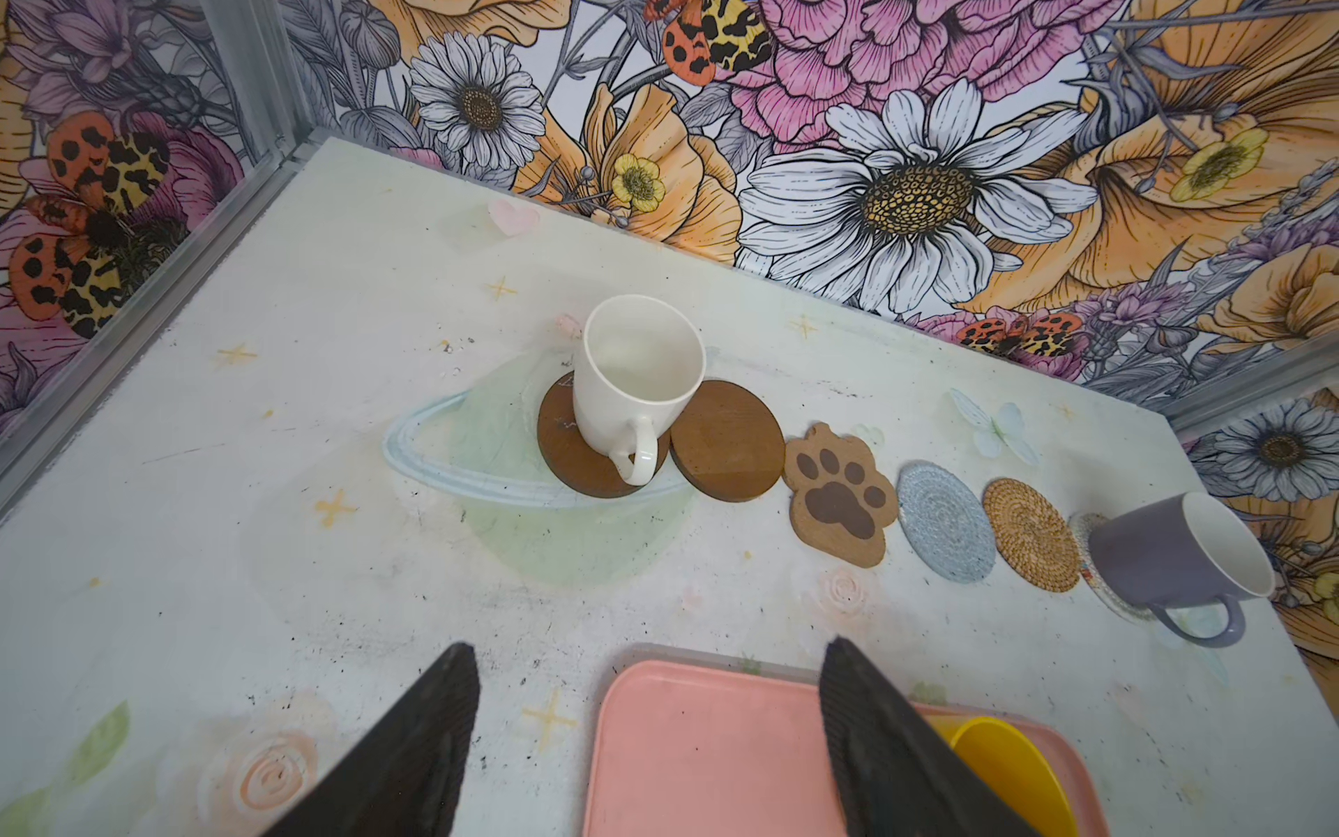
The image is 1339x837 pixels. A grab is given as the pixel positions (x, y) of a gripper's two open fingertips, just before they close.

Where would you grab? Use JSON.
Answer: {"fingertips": [[568, 359], [692, 412]]}

